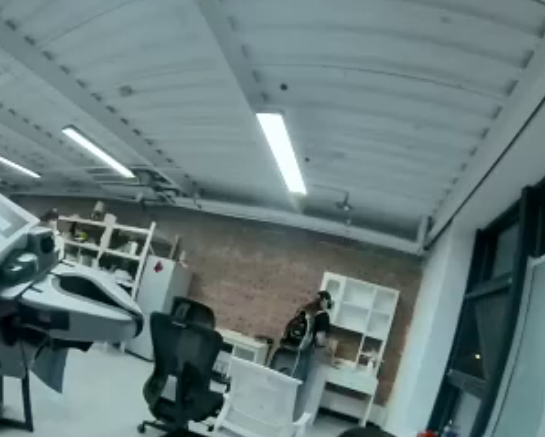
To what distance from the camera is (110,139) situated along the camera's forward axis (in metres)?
3.719

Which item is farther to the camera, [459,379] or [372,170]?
[372,170]

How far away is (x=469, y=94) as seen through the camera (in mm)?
1574

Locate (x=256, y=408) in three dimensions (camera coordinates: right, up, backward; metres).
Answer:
(-0.127, -1.122, -1.397)

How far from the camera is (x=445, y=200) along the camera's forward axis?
272.9 cm

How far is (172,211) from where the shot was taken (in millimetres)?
4890

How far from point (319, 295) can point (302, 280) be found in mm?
845

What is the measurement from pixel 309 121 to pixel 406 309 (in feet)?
8.491

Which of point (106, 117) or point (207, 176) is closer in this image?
point (106, 117)

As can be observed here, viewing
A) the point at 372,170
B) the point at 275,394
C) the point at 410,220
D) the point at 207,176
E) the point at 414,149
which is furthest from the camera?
the point at 207,176

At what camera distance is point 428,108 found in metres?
1.850

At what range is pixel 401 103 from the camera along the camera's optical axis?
1.920 m

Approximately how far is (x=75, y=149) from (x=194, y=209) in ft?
6.874

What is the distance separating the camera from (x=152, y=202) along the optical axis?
4.982 metres

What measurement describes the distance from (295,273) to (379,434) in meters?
2.746

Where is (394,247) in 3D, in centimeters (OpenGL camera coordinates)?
(161.2, -32.5, -350.0)

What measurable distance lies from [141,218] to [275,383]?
4495 mm

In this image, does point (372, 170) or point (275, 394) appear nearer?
point (275, 394)

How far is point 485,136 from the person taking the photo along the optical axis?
177.8 cm

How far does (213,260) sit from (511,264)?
12.598ft

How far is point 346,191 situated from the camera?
341.7cm

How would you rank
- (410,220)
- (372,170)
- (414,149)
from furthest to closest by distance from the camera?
(410,220) → (372,170) → (414,149)

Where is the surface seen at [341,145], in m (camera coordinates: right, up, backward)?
(0.624, 0.708, -2.666)
